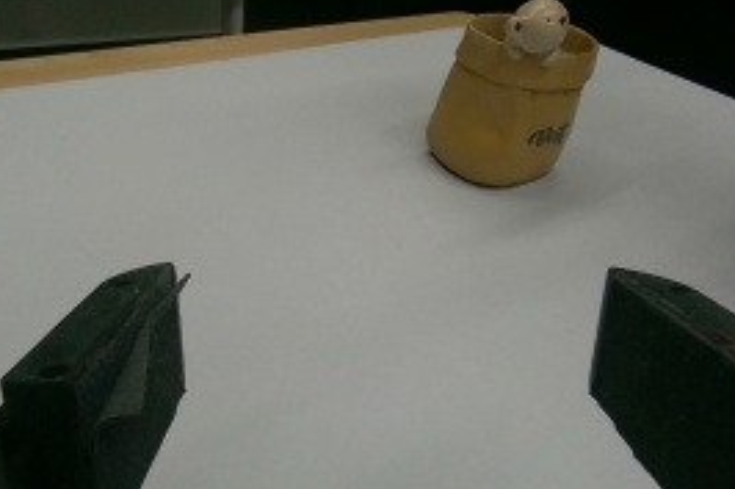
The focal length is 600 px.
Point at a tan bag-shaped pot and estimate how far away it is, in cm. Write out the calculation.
Location: (507, 109)
Edges: (448, 78), (573, 122)
Size in the image = √((573 - 448)² + (122 - 78)²) = 133 px
Real size ≈ 7.5 cm
Distance from the camera = focal length × real size / size in the image = 600 × 7.5 / 133 = 33.8 cm
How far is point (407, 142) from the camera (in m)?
0.39
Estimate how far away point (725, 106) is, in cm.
51.4
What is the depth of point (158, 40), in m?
1.68
